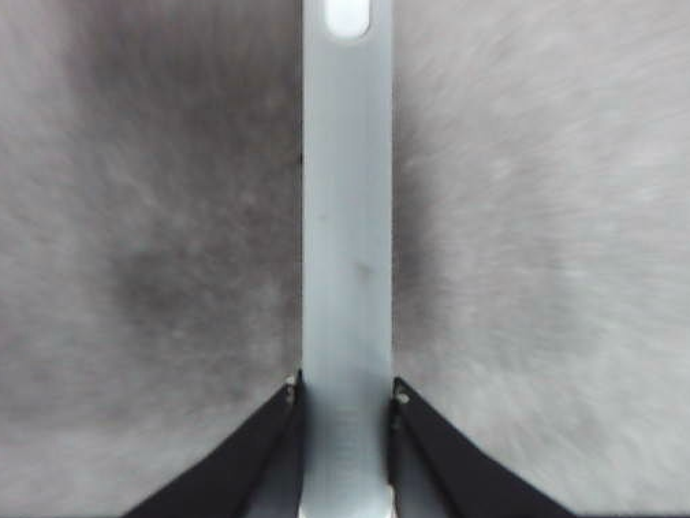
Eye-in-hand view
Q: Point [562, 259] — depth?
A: Approx. 204 mm
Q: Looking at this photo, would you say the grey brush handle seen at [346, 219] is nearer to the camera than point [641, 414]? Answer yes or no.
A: Yes
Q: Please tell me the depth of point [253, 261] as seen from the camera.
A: Approx. 187 mm
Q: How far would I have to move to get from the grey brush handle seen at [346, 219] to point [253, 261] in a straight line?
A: Approx. 74 mm
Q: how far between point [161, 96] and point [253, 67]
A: Approx. 30 mm
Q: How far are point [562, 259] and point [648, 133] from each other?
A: Approx. 57 mm
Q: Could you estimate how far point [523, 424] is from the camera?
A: Approx. 193 mm
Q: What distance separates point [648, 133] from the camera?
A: Approx. 218 mm
